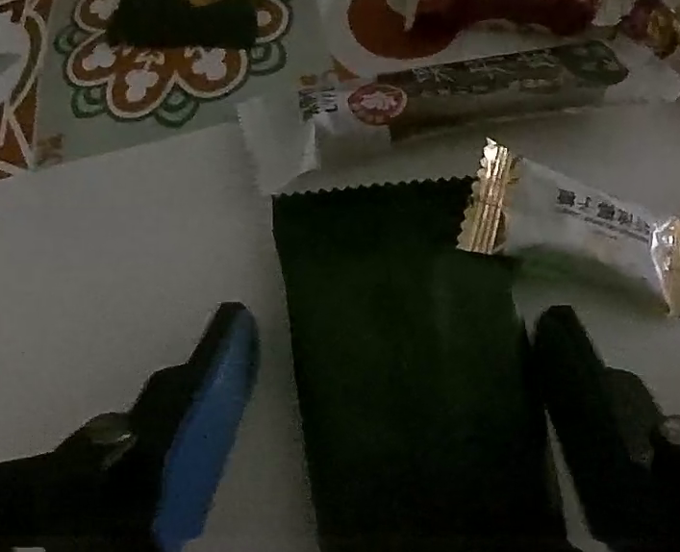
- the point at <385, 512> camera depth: 105 mm
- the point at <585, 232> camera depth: 119 mm
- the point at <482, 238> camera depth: 121 mm
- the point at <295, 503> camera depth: 115 mm
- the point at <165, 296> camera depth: 134 mm
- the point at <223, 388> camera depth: 100 mm
